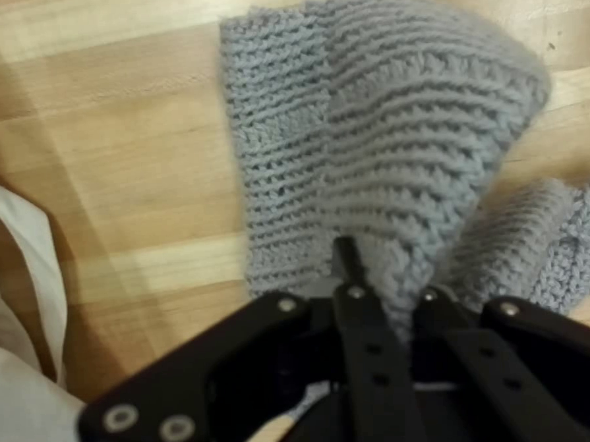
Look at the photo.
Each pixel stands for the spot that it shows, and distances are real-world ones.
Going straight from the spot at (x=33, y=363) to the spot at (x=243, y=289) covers 125 mm.
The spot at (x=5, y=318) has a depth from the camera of 265 mm.
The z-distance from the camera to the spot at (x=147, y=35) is 235 mm.
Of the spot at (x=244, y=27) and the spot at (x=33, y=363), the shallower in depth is the spot at (x=244, y=27).
